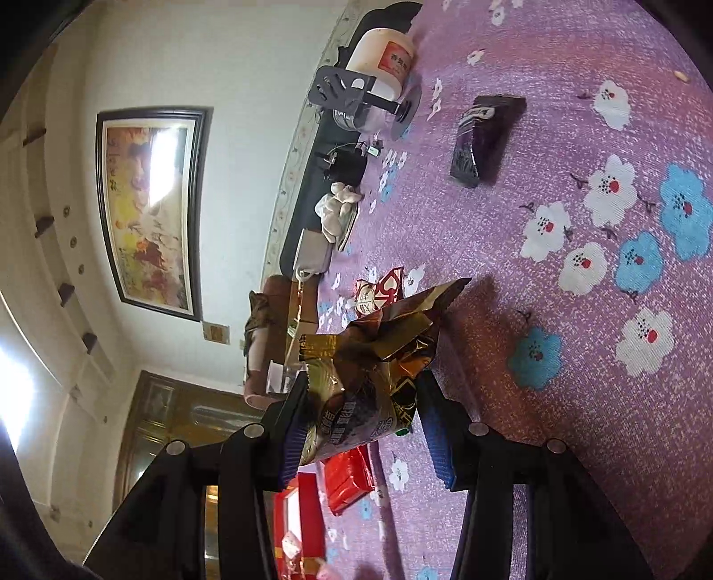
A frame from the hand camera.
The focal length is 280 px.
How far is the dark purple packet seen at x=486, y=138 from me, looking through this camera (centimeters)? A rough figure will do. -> Approximately 11 centimeters.
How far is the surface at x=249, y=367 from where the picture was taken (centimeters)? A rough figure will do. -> About 147 centimeters.
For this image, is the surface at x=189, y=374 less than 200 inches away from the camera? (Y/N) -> Y
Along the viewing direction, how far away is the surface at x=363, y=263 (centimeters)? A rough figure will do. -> About 30 centimeters.
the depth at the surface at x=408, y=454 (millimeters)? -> Approximately 145 millimeters.
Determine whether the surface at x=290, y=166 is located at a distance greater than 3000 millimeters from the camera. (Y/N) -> N
